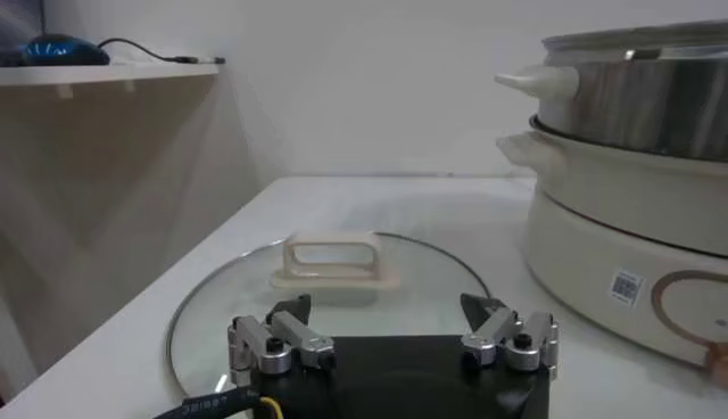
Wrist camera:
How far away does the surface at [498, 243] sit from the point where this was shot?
17.6 in.

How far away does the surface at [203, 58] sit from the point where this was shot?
25.7 in.

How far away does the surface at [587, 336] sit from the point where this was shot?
11.6 in.

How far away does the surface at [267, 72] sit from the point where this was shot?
26.2 in.

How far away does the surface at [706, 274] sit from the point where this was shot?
9.0 in.

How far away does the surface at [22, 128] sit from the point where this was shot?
29.8 in.

